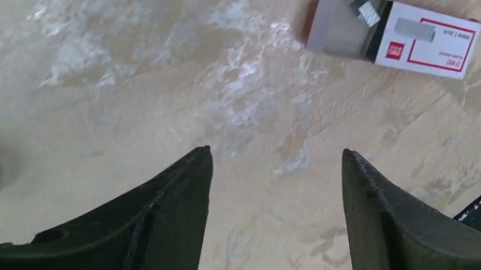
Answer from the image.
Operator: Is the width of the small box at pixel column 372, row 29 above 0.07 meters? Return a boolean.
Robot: false
